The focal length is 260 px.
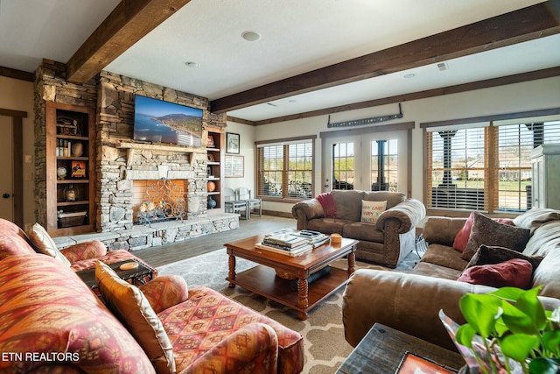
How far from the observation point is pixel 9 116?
4.02m

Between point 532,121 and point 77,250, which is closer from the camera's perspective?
point 77,250

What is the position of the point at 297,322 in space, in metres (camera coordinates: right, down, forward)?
(0.14, 1.09, 2.13)

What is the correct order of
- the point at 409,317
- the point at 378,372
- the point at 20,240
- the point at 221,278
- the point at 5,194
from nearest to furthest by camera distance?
the point at 378,372, the point at 409,317, the point at 20,240, the point at 221,278, the point at 5,194

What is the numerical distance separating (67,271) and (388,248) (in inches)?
127

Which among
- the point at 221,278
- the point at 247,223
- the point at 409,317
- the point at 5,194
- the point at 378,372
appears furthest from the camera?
the point at 247,223

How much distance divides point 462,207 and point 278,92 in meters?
3.95

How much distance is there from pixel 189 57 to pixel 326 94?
108 inches

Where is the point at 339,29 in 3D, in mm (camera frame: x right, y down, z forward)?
(648, -1702, 2852)

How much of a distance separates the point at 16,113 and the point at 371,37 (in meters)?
5.22

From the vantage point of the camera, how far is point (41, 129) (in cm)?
383

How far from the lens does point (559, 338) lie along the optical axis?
422 mm

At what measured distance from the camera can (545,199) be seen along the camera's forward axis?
282 cm

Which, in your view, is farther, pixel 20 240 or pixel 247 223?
pixel 247 223

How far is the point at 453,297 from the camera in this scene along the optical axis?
40.2 inches

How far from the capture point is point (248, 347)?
98 cm

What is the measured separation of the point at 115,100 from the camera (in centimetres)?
417

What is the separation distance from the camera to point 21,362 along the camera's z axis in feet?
1.63

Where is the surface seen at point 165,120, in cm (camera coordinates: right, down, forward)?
(-200, -116, 462)

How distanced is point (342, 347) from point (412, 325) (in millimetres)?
977

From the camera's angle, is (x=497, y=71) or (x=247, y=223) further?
(x=247, y=223)

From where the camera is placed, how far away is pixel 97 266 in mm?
1162

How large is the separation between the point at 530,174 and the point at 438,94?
199 centimetres
